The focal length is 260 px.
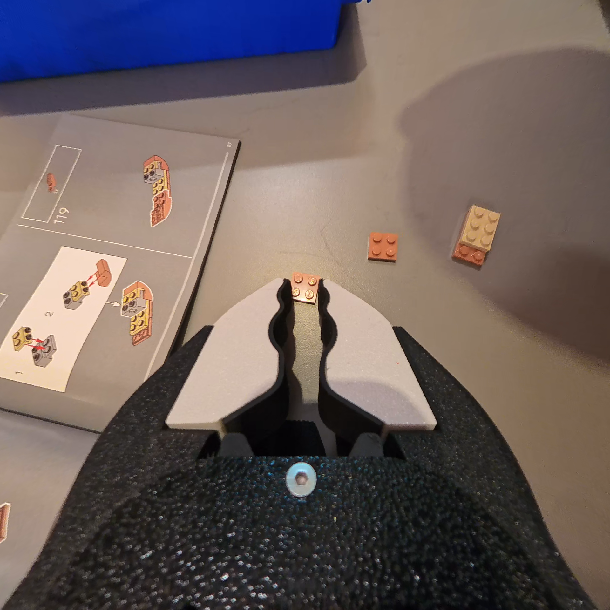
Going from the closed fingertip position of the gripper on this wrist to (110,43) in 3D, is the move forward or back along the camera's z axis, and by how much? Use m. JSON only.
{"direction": "forward", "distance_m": 0.019}

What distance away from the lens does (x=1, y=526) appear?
93mm

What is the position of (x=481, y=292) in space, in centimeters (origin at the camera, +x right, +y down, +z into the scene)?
(9.9, -0.7, 14.4)

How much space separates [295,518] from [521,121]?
9.66 inches

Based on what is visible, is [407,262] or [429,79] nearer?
[407,262]

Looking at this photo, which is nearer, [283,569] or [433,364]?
[283,569]

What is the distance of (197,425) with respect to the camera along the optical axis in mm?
62

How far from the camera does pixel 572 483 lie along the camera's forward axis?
0.402ft

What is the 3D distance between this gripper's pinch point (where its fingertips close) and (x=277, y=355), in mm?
68

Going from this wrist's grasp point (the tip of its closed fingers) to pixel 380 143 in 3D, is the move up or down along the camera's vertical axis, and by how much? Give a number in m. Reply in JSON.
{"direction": "up", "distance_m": 0.094}

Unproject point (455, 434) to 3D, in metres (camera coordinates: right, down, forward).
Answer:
(0.036, 0.031, 0.060)

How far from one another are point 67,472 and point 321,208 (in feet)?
0.57

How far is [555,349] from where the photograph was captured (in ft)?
0.45

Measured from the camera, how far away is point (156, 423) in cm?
6.2

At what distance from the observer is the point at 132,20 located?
0.491 ft

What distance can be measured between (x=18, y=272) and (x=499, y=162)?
0.30m

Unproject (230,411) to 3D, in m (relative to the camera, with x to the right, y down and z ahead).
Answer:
(-0.019, 0.027, 0.065)

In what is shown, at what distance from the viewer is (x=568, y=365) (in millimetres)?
134

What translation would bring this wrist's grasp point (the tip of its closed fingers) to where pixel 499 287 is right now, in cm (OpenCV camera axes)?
(11.0, 0.1, 0.2)

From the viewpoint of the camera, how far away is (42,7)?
14.3cm

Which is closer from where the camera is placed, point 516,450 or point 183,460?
point 183,460

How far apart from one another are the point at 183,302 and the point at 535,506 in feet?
0.50

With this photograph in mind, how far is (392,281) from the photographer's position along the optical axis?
147 mm

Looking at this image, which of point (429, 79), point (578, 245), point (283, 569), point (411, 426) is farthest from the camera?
point (429, 79)

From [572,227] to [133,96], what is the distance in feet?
0.97

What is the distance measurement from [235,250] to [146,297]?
57 mm

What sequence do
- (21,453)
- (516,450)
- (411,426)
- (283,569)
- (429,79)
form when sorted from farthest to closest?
(429,79) → (516,450) → (21,453) → (411,426) → (283,569)
